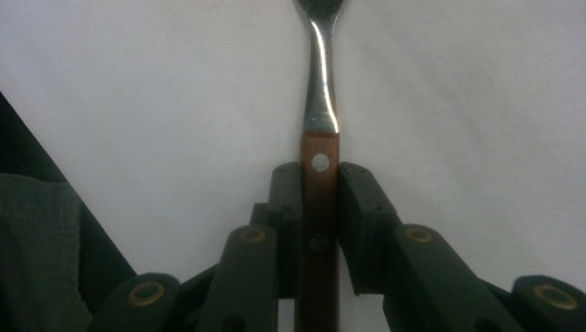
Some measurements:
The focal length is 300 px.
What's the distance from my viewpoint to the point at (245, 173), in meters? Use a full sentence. The camera sees the point at (245, 173) at a depth of 0.110 m.
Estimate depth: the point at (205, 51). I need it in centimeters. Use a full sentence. The point at (205, 51) appears at a camera distance of 11.0 cm.
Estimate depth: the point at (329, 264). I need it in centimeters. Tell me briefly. The point at (329, 264) sits 8.7 cm from the camera.
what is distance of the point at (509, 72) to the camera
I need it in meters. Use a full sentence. In this image, the depth of the point at (509, 72) is roughly 0.109 m.
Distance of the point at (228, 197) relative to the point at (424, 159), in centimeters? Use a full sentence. A straight line from the point at (424, 159) to the point at (228, 197) would be 7.3 cm long.
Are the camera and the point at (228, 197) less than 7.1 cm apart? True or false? false
